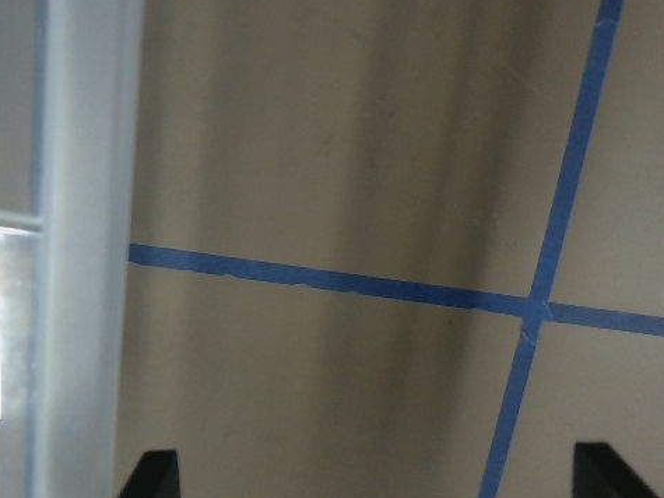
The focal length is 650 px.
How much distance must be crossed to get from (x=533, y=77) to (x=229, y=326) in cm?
18.4

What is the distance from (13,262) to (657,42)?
31.2 centimetres

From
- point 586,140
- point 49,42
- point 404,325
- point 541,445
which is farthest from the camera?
point 541,445

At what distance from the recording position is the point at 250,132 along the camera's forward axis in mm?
293

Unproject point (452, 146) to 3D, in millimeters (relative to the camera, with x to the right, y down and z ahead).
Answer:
(55, -47, 298)

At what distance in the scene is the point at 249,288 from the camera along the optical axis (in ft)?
1.036

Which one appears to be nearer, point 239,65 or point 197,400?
point 239,65

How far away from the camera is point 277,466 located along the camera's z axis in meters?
0.347

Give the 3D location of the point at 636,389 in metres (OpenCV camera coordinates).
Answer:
(0.157, 0.072, 0.340)

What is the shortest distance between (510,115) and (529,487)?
200 mm

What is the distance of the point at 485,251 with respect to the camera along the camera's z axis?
31.4 cm

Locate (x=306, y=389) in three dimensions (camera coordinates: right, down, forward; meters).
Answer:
(-0.013, 0.071, 0.334)

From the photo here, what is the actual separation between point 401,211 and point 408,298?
0.044 m

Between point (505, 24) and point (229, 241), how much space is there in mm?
158

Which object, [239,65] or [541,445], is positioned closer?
[239,65]

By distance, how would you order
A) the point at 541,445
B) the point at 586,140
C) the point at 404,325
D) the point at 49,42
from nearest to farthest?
1. the point at 49,42
2. the point at 586,140
3. the point at 404,325
4. the point at 541,445

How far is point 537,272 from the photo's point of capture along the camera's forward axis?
12.52 inches

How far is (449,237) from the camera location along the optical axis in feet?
1.021

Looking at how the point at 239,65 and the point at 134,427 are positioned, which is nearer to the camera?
the point at 239,65

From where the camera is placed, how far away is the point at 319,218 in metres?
0.306

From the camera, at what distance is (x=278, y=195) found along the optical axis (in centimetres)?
30.2

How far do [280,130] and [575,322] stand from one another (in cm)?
17.4

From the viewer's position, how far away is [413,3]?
0.912ft
